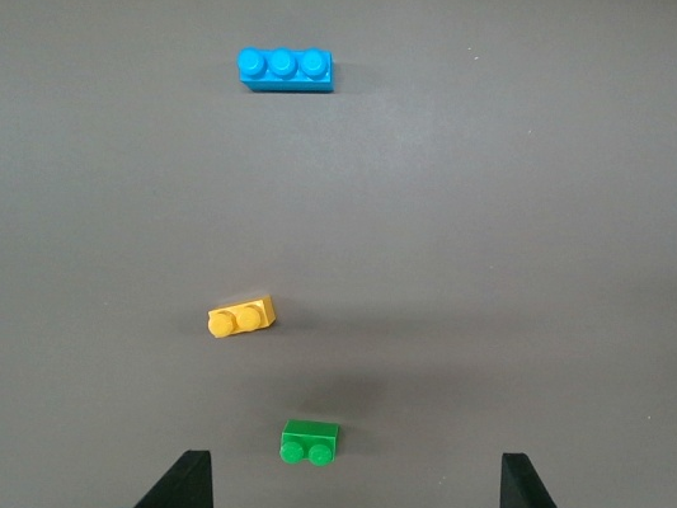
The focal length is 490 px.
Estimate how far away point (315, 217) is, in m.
0.57
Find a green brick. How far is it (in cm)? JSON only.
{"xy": [311, 441], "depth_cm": 56.4}
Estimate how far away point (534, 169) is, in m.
0.57
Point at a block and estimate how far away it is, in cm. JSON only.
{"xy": [282, 69], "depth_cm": 50.1}
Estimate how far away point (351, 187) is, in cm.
56.5
